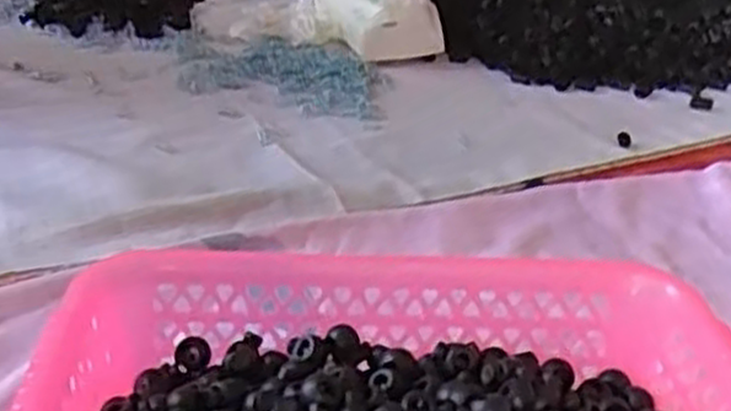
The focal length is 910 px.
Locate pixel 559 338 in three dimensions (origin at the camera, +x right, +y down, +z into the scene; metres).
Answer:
(0.100, 0.068, 0.479)

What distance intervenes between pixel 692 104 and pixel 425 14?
264mm

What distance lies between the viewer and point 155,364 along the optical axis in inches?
17.99

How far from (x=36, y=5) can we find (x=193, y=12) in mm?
163

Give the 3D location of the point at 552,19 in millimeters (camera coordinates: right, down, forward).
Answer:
(184, -186, 912)

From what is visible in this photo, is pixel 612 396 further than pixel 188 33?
No

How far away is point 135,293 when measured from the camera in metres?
0.447

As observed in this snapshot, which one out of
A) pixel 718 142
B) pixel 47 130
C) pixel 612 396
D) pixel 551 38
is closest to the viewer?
pixel 612 396

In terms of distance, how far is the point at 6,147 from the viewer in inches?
26.57

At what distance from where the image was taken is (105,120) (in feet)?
2.438

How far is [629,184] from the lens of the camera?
27.88 inches

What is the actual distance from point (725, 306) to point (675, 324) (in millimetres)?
147

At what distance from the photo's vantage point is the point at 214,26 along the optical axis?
0.941 m

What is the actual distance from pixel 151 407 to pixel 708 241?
16.67 inches

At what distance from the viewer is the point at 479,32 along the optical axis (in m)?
0.944

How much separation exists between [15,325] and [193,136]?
0.259m

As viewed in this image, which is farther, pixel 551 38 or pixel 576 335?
pixel 551 38

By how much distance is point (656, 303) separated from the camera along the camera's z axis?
46.1 cm

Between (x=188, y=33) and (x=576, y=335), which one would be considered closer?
(x=576, y=335)

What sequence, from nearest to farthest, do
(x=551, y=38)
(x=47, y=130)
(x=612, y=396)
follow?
(x=612, y=396) < (x=47, y=130) < (x=551, y=38)

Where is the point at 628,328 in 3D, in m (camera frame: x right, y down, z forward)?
(0.133, 0.062, 0.471)

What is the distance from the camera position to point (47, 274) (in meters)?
0.541

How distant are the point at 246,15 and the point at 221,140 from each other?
0.228 metres
